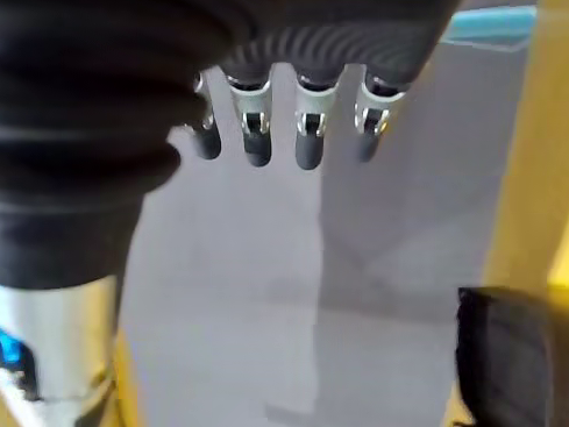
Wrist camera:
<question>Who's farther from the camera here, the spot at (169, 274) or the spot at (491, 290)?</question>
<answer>The spot at (169, 274)</answer>
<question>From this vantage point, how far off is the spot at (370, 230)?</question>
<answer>~70.3cm</answer>
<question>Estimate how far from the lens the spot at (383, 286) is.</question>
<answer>~72.4cm</answer>
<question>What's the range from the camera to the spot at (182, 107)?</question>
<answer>~6.5cm</answer>
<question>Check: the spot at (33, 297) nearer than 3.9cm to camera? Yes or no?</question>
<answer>No</answer>
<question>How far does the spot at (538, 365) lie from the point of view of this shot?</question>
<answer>~20.2cm</answer>
